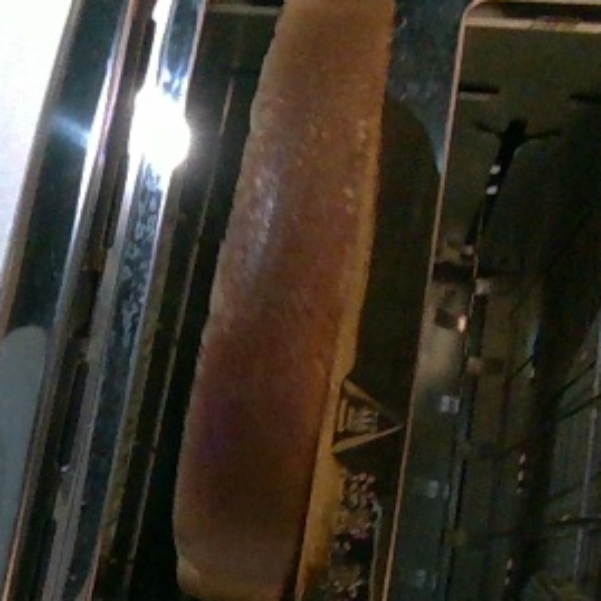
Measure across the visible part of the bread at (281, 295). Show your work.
Physical size ≈ 2.5 cm
Edge pixels: (212, 286), (360, 307)
Size in the image = √((360 - 212)² + (307 - 286)²) = 149 px
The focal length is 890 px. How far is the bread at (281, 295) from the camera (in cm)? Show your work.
Distance = focal length × physical size / size in the image = 890 × 2.5 / 149 = 14.9 cm
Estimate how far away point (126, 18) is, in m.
0.201
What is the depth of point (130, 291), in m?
0.195
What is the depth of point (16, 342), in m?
0.199
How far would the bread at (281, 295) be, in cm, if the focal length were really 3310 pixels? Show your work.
Distance = focal length × physical size / size in the image = 3310 × 2.5 / 149 = 55.5 cm
